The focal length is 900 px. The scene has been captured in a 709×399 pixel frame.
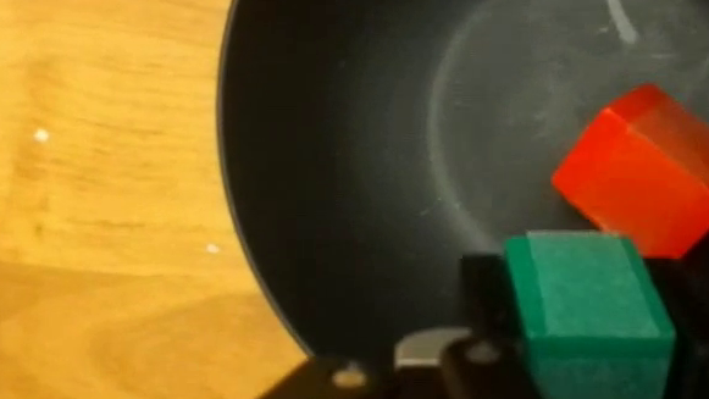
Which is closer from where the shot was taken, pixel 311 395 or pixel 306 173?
pixel 311 395

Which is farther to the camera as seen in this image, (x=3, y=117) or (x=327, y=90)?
(x=3, y=117)

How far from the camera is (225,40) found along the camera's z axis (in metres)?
0.227

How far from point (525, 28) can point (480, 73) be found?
18mm

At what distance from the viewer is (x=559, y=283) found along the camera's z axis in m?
0.145

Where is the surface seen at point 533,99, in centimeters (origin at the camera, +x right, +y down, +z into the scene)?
(5.3, -2.9, 26.2)

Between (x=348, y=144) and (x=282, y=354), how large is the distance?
80 millimetres

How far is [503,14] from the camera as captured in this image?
0.865 ft

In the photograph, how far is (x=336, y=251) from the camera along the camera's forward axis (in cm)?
24.7

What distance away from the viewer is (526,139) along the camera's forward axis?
10.39 inches

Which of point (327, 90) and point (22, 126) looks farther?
point (22, 126)

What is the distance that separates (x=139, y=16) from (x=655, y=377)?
0.230m

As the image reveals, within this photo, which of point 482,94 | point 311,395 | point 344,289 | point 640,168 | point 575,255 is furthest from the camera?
point 482,94

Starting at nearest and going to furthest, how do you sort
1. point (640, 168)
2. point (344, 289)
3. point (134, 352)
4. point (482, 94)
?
point (640, 168), point (344, 289), point (482, 94), point (134, 352)

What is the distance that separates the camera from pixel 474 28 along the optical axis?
26.6 centimetres

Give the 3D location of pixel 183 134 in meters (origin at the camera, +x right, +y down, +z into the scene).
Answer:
(-0.057, -0.021, 0.306)

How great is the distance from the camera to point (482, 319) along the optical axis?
5.47 inches

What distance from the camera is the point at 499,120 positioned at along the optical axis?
266 mm

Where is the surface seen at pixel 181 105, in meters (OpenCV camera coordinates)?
(-0.057, -0.031, 0.306)

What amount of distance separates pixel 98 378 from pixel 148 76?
0.355 ft

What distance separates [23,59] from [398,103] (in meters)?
0.143

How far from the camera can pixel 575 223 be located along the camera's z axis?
260 millimetres

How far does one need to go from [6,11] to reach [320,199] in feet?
0.500
